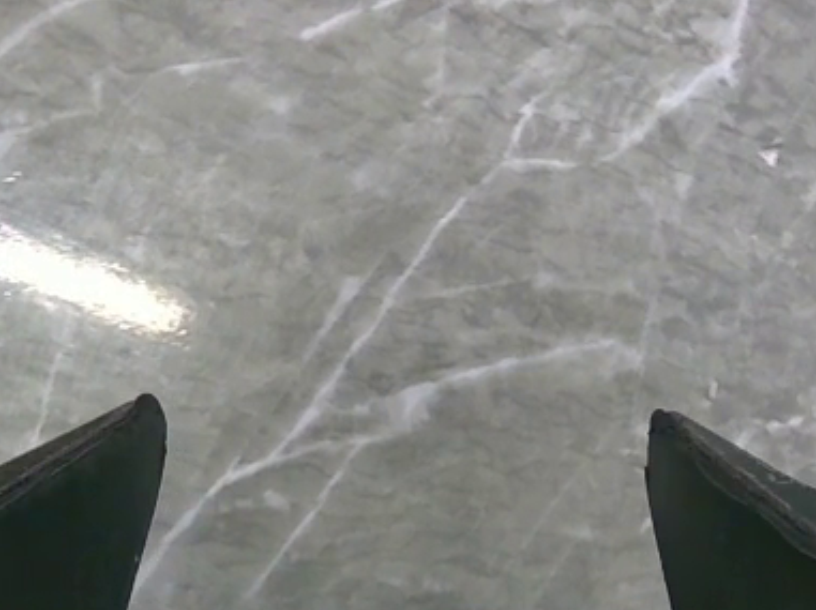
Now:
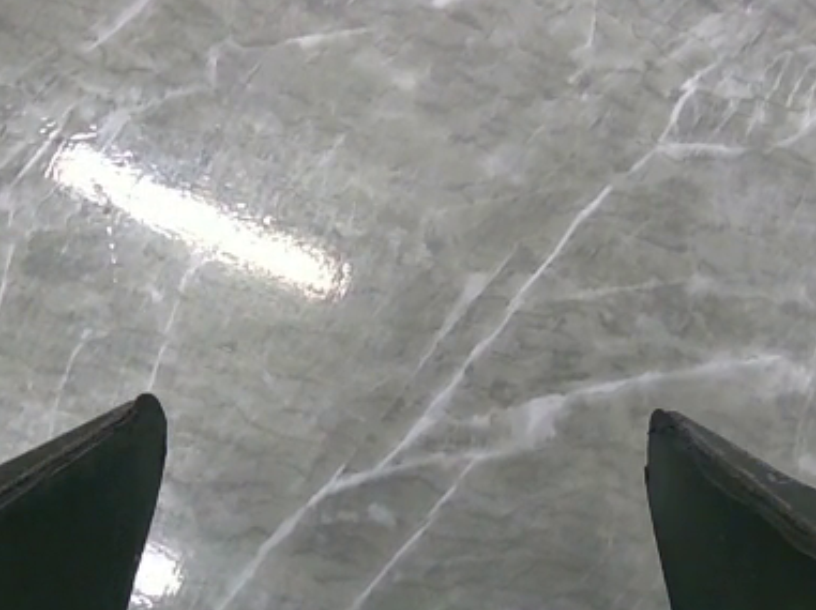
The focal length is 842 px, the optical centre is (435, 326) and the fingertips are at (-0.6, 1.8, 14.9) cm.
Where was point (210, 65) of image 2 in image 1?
[94, 89]
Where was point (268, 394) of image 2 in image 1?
[164, 395]
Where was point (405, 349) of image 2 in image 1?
[290, 348]
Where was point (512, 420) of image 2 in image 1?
[390, 407]
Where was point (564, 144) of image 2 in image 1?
[422, 161]
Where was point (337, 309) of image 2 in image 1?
[225, 313]
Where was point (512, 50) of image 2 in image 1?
[373, 78]
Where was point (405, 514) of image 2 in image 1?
[298, 498]
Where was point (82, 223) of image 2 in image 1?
out of view
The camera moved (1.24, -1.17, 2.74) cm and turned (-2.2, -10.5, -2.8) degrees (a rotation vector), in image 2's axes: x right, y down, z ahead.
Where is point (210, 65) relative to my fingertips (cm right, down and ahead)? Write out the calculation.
Same point in image 1: (94, 89)
Lens distortion: small
Without the rotation = (94, 89) rotated by (2.2, 10.5, 2.8) degrees = (272, 55)
Shift in x = 272 - 210 = 62 px
Pixels from centre = 272 - 435 = -163 px
Depth = (focal length · move right - pixels from centre · move ahead) / shift = (842 · 1.24 - (-163) · 2.74) / 62 = (1044.08 - (-446.62)) / 62 = 1490.7 / 62 = 24.0 cm
Right of the camera = (x - centre x) · depth / focal length = (210 - 435) · 24.0 / 842 = -6.4 cm
Down from the camera = (y - centre y) · depth / focal length = (65 - 326) · 24.0 / 842 = -7.4 cm
From the fingertips = (right, down, depth) - fingertips = (-6.4, -7.4, 24.0) - (-0.6, 1.8, 14.9) = (-5.8, -9.2, 9.1) cm
Between the fingers? no
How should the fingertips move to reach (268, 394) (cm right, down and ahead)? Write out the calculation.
Same point in image 1: (164, 395)
Lens distortion: small
Without the rotation = (164, 395) rotated by (2.2, 10.5, 2.8) degrees = (325, 351)
Shift in x = 325 - 268 = 57 px
Pixels from centre = 325 - 435 = -110 px
Depth = (focal length · move right - pixels from centre · move ahead) / shift = (842 · 1.24 - (-110) · 2.74) / 57 = (1044.08 - (-301.4)) / 57 = 1345.48 / 57 = 23.6 cm
Right of the camera = (x - centre x) · depth / focal length = (268 - 435) · 23.6 / 842 = -4.7 cm
Down from the camera = (y - centre y) · depth / focal length = (394 - 326) · 23.6 / 842 = 1.9 cm
From the fingertips = (right, down, depth) - fingertips = (-4.7, 1.9, 23.6) - (-0.6, 1.8, 14.9) = (-4.1, 0.1, 8.7) cm
Between the fingers? no
